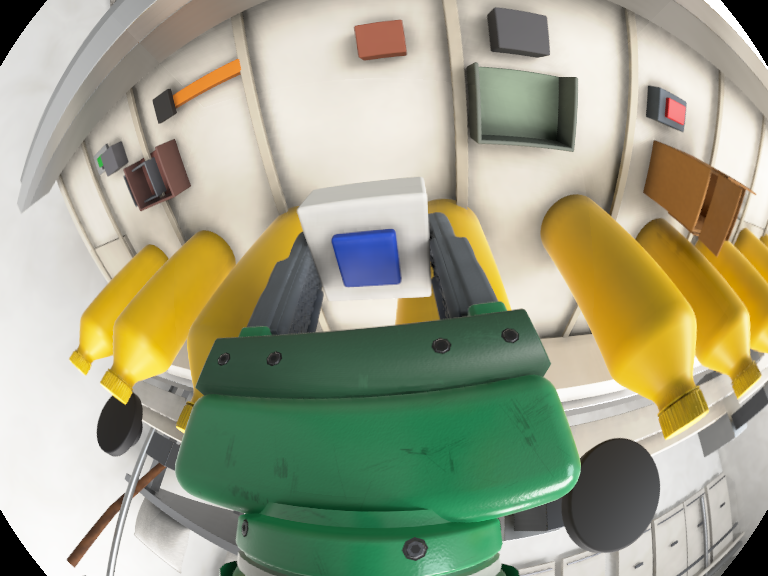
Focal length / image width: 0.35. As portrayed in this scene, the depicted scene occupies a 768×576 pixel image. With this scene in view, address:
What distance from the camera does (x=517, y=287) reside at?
414mm

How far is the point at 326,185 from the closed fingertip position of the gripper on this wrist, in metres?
0.23

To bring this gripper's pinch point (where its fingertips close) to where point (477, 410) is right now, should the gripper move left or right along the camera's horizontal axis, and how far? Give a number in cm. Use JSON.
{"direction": "right", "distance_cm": 2.5}

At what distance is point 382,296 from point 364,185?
0.197 feet

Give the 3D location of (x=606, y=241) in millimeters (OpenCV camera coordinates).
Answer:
(237, -49, 212)

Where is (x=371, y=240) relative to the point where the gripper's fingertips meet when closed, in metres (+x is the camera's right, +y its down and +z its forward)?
(0.000, 0.005, -0.034)

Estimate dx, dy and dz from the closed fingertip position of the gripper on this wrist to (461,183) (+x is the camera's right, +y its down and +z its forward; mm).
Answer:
(100, -101, 147)

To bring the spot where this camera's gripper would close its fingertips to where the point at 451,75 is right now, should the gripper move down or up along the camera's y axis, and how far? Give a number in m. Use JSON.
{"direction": "up", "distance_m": 0.201}

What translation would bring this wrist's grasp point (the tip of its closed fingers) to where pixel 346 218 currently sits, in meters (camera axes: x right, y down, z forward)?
(-0.011, -0.005, -0.034)

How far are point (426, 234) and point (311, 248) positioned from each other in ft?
0.19

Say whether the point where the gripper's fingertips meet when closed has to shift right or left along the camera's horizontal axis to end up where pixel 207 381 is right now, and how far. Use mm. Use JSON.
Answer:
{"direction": "left", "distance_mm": 44}

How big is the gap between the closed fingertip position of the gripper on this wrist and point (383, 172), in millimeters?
206

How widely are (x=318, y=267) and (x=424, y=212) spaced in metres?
0.06

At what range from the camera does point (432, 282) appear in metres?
0.13

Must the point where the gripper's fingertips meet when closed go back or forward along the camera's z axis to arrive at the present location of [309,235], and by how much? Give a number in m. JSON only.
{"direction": "back", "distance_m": 0.027}

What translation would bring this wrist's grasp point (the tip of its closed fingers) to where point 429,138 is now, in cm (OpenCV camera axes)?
(6.0, -15.3, 13.2)

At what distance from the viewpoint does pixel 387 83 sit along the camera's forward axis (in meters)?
0.24

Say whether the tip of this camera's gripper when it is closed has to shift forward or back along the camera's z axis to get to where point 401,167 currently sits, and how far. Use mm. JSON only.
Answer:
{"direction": "forward", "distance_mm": 161}

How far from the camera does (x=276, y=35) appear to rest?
20.0cm

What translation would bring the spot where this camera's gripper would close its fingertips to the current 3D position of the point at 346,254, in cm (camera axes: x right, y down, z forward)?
(-1.2, 1.1, -2.8)
